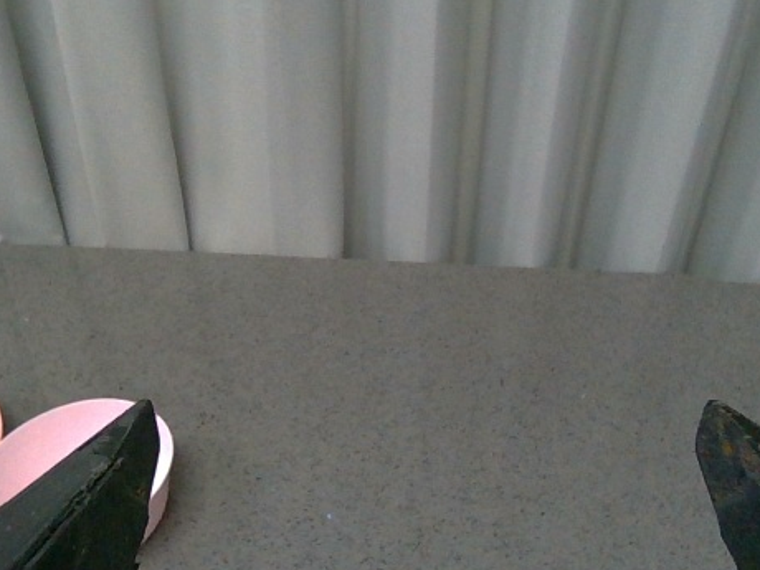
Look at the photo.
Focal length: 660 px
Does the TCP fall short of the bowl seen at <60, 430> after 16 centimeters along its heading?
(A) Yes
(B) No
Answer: A
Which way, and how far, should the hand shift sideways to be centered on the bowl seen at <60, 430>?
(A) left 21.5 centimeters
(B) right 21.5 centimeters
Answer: A
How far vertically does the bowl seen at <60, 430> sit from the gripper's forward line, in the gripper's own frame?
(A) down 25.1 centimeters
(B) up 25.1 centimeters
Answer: A
